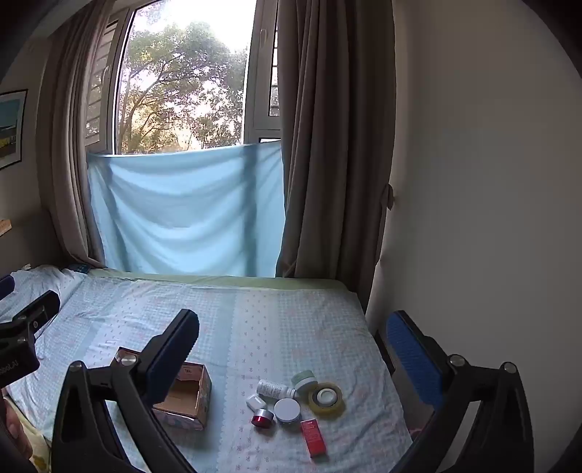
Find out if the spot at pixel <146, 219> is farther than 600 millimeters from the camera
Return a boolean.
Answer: true
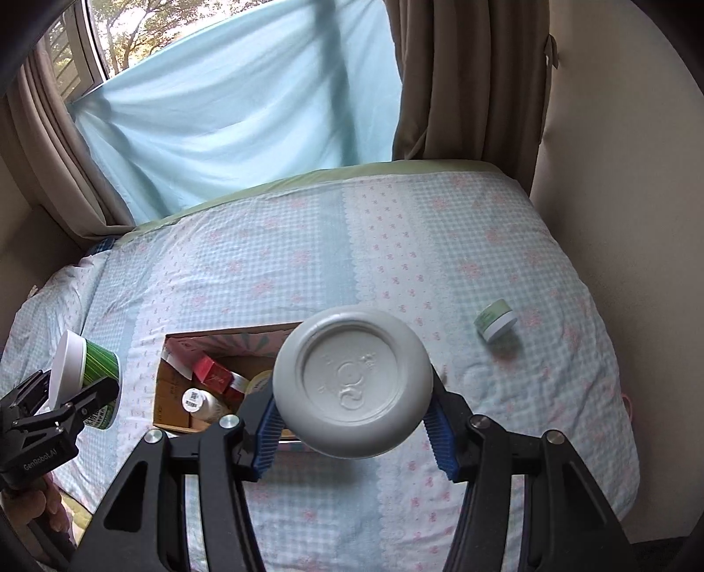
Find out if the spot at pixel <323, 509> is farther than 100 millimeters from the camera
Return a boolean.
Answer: true
